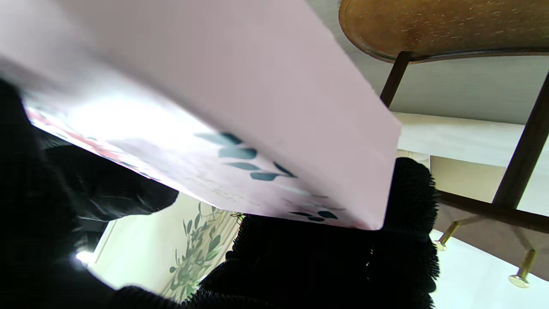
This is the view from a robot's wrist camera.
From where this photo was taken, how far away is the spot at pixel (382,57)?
Approximately 306 mm

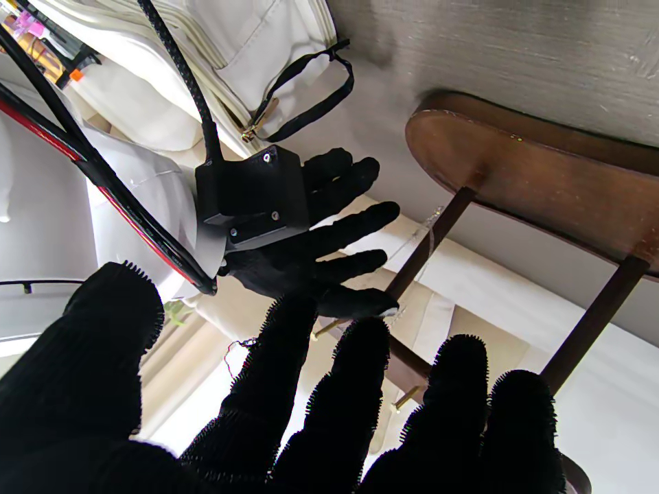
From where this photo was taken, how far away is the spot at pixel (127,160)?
Approximately 161 mm

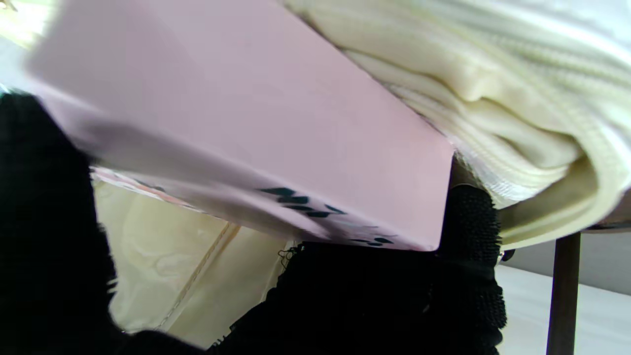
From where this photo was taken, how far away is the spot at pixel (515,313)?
Approximately 360 mm

